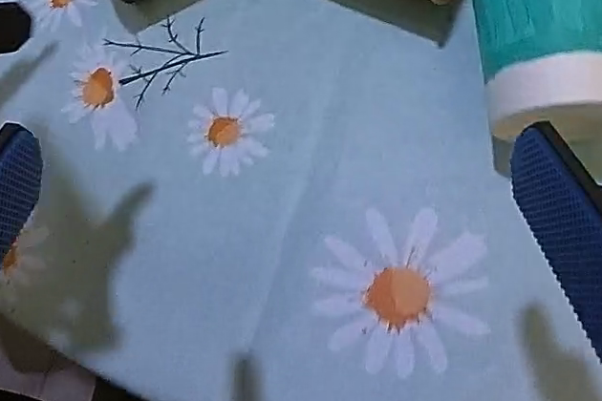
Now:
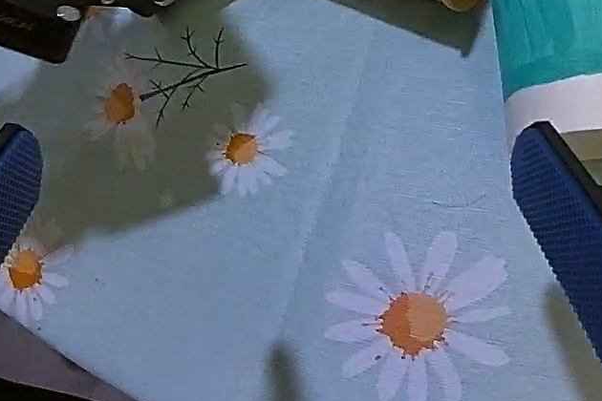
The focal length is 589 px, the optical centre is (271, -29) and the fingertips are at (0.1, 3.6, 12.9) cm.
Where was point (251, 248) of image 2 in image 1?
[234, 228]
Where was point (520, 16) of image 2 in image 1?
[502, 1]
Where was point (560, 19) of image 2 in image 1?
[540, 3]
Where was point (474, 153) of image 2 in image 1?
[453, 135]
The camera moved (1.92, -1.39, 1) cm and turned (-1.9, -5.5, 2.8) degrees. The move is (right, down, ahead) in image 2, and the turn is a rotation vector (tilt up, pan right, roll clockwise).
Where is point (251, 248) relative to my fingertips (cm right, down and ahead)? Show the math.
In image 1: (234, 228)
Lens distortion: large, but it has little effect on this depth
Corrected for the turn = (234, 228) rotated by (1.9, 5.5, -2.8) degrees = (303, 205)
Shift in x = 303 − 251 = 52 px
Pixels from centre = 303 − 271 = 32 px
Depth = (focal length × move right − pixels from centre × move ahead) ÷ shift = (589 × 1.92 − 32 × 1) ÷ 52 = (1130.88 − 32) ÷ 52 = 1098.88 ÷ 52 = 21.1 cm
Right of the camera ≈ -0.8 cm
Down from the camera ≈ 10.7 cm
Offset = (right, down, depth) − fingertips = (-0.8, 10.7, 21.1) − (0.1, 3.6, 12.9) = (-0.9, 7.1, 8.2) cm
Would closing now pinch that exact spot? no
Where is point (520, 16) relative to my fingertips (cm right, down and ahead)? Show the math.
In image 1: (502, 1)
Lens distortion: large, but it has little effect on this depth
Corrected for the turn = (502, 1) rotated by (1.9, 5.5, -2.8) degrees = (571, -31)
Shift in x = 571 − 520 = 51 px
Pixels from centre = 571 − 271 = 300 px
Depth = (focal length × move right − pixels from centre × move ahead) ÷ shift = (589 × 1.92 − 300 × 1) ÷ 51 = (1130.88 − 300) ÷ 51 = 830.88 ÷ 51 = 16.3 cm
Right of the camera ≈ 7.4 cm
Down from the camera ≈ 1.3 cm
Offset = (right, down, depth) − fingertips = (7.4, 1.3, 16.3) − (0.1, 3.6, 12.9) = (7.3, -2.3, 3.4) cm
Would closing now pinch that exact spot? no
